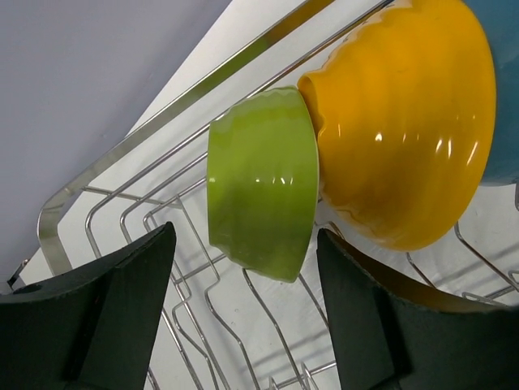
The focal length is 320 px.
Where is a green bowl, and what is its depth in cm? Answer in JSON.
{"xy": [263, 158], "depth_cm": 14.0}
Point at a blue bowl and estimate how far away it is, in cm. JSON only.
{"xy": [498, 16], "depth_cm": 11.1}
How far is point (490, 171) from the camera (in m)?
0.138
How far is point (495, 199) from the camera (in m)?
0.221
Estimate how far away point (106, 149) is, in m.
0.325
